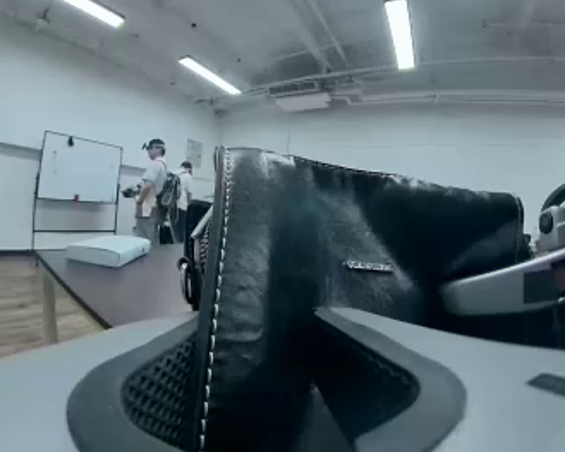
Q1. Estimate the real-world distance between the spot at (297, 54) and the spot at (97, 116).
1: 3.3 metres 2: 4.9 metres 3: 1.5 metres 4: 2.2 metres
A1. 1

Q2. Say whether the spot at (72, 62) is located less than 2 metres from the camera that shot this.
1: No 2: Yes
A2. 1

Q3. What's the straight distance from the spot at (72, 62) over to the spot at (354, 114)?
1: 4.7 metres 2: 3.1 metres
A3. 1

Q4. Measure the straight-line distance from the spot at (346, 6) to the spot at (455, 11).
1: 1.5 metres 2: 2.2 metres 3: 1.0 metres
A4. 1

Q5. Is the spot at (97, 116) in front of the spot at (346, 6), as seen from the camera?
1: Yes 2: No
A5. 2

